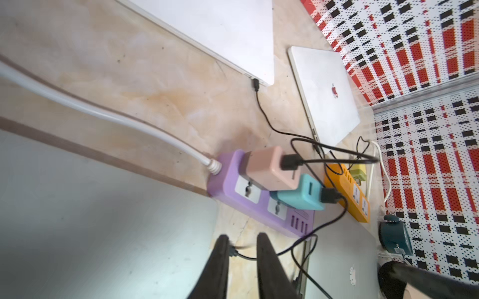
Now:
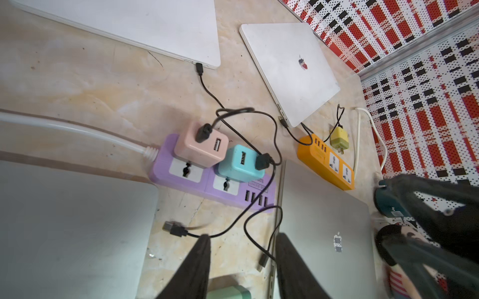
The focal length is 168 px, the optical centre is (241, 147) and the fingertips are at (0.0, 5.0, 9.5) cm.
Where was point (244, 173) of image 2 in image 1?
[309, 204]
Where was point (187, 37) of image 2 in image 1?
[250, 52]
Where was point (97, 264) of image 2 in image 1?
[163, 281]
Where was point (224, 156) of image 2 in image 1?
[297, 185]
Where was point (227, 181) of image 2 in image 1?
[278, 204]
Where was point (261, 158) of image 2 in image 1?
[327, 192]
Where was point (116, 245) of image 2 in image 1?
[181, 262]
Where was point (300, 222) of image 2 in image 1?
[326, 250]
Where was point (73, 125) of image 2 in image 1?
[151, 127]
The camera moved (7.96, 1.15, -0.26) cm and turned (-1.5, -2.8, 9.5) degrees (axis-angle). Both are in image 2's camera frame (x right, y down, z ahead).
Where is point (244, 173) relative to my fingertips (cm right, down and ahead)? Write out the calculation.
In image 1: (309, 204)
Lens distortion: small
With the camera's turn undone = (309, 204) rotated by (1.5, 2.8, -9.5) degrees = (326, 188)
Shift in x = 326 - 244 = 82 px
Pixels from centre = 326 - 241 = 85 px
Depth = (focal length × move right - pixels from centre × move ahead) / shift = (168 × 7.96 - 85 × (-0.26)) / 82 = (1337.28 - (-22.1)) / 82 = 1359.38 / 82 = 16.6 cm
Right of the camera ≈ 0.4 cm
Down from the camera ≈ 2.4 cm
From the fingertips = (right, down, depth) - fingertips = (0.4, 2.4, 16.6) - (0.0, 5.0, 9.5) = (0.4, -2.6, 7.1) cm
Between the fingers? no
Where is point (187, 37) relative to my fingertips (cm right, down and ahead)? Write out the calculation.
In image 1: (250, 52)
Lens distortion: small
With the camera's turn undone = (250, 52) rotated by (1.5, 2.8, -9.5) degrees = (242, 45)
Shift in x = 242 - 187 = 55 px
Pixels from centre = 242 - 241 = 1 px
Depth = (focal length × move right - pixels from centre × move ahead) / shift = (168 × 7.96 - 1 × (-0.26)) / 55 = (1337.28 - (-0.26)) / 55 = 1337.54 / 55 = 24.3 cm
Right of the camera ≈ -7.8 cm
Down from the camera ≈ -14.9 cm
From the fingertips = (right, down, depth) - fingertips = (-7.8, -14.9, 24.3) - (0.0, 5.0, 9.5) = (-7.8, -19.9, 14.8) cm
Between the fingers? no
